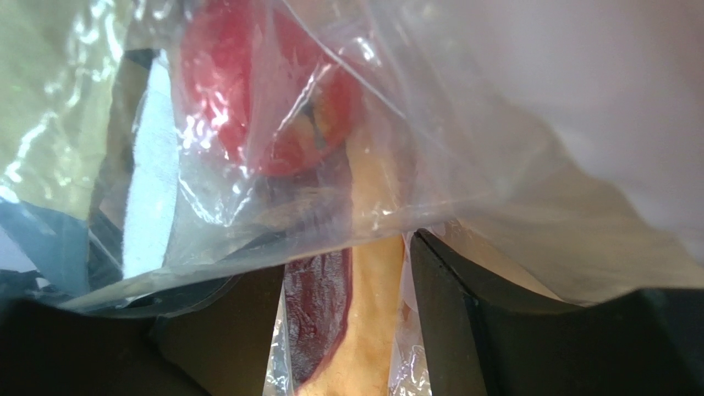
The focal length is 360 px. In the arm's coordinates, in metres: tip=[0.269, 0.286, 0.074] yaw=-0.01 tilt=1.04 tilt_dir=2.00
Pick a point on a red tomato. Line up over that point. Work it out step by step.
Red tomato: at (240, 34)
Where the gripper would land: (360, 235)
Error right in the image ≈ -0.031 m
Error up in the image ≈ 0.084 m
Image right, in the arm's axes = (cos(yaw), sin(yaw)) = (cos(-0.01), sin(-0.01)) = (1.000, -0.010)
Image up, in the arm's axes = (-sin(yaw), cos(yaw)) = (0.010, 1.000)
Move = error right × image right + error up × image up = -0.031 × (1.000, -0.010) + 0.084 × (0.010, 1.000) = (-0.030, 0.084) m
New position = tip + move = (0.269, 0.286) + (-0.030, 0.084) = (0.239, 0.370) m
Length of the move = √((-0.030)² + 0.084²) = 0.089 m
Lined up before the move (within 0.02 m)? 0.089 ≥ 0.02, so no
